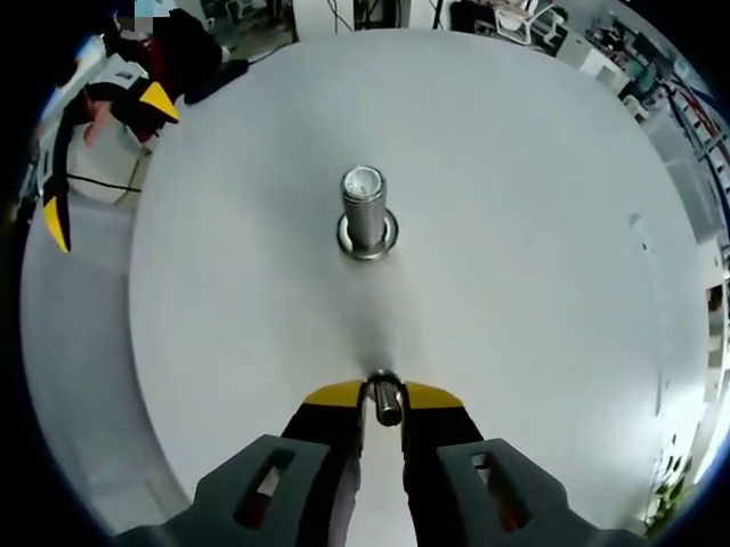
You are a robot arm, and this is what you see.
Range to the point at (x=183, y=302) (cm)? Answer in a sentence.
In camera coordinates, the point at (x=183, y=302) has a depth of 14.8 centimeters.
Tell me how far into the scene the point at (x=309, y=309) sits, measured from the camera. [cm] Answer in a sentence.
Measured from the camera, the point at (x=309, y=309) is 14.8 centimeters away.
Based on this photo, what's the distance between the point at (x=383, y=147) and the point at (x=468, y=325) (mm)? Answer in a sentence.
A straight line from the point at (x=383, y=147) to the point at (x=468, y=325) would be 149 millimeters long.
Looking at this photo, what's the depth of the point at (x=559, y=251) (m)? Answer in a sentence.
Along the camera's viewing axis, the point at (x=559, y=251) is 0.156 meters out.
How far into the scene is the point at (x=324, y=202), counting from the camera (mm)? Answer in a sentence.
Looking through the camera, the point at (x=324, y=202) is about 164 millimeters away.
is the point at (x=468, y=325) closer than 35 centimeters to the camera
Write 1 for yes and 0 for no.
1
